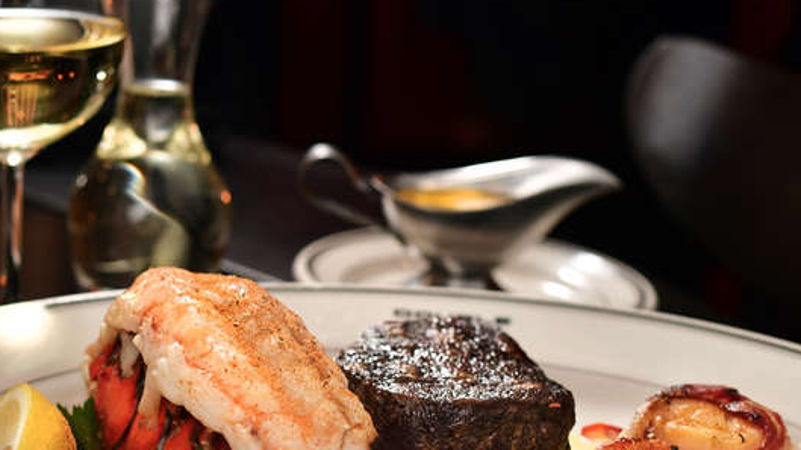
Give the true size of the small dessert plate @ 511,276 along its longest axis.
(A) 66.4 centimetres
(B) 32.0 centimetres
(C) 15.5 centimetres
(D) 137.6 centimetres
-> C
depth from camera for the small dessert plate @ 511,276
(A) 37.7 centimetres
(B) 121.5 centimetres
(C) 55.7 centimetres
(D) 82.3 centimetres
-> D
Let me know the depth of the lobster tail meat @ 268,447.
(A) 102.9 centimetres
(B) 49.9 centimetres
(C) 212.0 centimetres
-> B
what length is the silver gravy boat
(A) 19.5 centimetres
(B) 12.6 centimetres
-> B
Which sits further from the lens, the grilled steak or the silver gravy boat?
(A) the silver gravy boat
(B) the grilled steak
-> A
